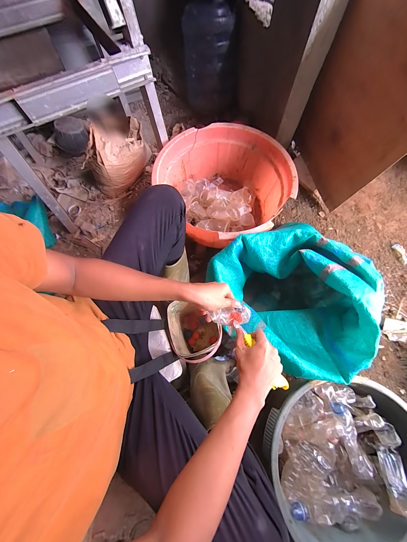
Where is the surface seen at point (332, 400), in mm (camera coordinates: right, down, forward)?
(359, 360, 551)

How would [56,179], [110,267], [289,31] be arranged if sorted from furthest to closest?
[56,179] > [289,31] > [110,267]

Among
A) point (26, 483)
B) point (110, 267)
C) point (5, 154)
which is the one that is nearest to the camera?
point (26, 483)

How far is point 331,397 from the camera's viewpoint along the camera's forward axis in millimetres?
553

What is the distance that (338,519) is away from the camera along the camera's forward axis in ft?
1.659

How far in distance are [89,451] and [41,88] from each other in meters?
0.845

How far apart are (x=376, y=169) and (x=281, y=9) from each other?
730 millimetres

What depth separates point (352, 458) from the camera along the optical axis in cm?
54.6

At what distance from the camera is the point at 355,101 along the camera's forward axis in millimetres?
717

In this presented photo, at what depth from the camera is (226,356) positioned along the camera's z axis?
737 mm

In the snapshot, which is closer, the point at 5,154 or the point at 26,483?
the point at 26,483

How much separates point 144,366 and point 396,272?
3.717 feet

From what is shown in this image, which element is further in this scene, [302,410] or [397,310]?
[397,310]

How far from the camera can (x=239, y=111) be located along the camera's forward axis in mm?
1140

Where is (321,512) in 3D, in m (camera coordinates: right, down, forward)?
(0.305, 0.626, 0.511)

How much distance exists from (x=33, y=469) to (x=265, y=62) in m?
1.503

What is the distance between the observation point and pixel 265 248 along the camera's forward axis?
64.8cm

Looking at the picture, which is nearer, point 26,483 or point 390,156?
point 26,483

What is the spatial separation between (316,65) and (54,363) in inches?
44.97

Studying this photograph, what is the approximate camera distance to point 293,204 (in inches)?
39.79

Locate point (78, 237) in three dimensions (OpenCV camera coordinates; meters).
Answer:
(-0.617, -0.165, 0.981)

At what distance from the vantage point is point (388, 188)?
104.9 centimetres

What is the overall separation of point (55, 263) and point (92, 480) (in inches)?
11.74
